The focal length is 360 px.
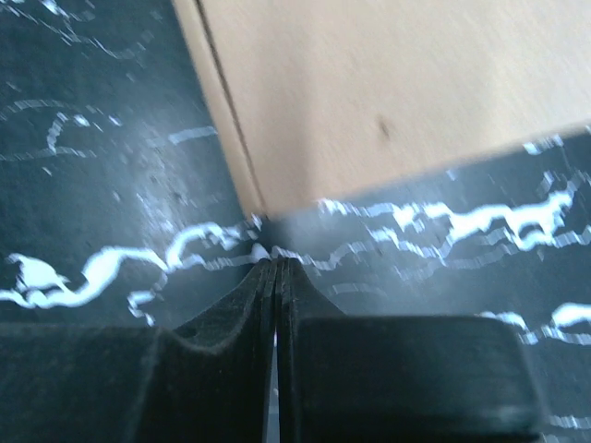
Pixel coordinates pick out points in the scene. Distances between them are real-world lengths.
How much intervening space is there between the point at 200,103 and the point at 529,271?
0.177 m

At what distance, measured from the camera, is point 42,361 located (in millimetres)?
37

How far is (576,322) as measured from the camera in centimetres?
18.8

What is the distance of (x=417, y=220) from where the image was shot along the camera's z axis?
17.1cm

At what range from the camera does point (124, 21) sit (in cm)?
14.6

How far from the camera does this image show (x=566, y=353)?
19.0 cm

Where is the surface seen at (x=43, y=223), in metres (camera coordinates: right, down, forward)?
(-0.108, 0.000, 0.154)

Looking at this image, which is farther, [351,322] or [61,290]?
[61,290]

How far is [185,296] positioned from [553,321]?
0.186 metres

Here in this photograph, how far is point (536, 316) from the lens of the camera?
185 mm

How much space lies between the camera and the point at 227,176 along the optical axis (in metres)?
0.159

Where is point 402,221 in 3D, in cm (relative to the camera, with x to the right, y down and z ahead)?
(5.0, -0.2, 17.0)

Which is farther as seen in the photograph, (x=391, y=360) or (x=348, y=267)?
(x=348, y=267)

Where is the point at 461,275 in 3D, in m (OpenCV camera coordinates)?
(0.081, 0.025, 0.177)

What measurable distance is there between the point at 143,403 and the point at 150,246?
0.134 m

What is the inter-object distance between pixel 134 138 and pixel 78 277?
66 millimetres

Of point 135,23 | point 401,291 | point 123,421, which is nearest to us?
point 123,421

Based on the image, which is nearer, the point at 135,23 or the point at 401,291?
the point at 135,23

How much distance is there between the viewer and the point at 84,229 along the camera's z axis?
156 millimetres

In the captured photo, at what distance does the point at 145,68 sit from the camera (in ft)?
0.489

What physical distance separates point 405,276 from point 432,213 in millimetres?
32

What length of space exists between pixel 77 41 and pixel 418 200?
160 millimetres

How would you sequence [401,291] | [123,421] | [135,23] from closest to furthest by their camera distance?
1. [123,421]
2. [135,23]
3. [401,291]
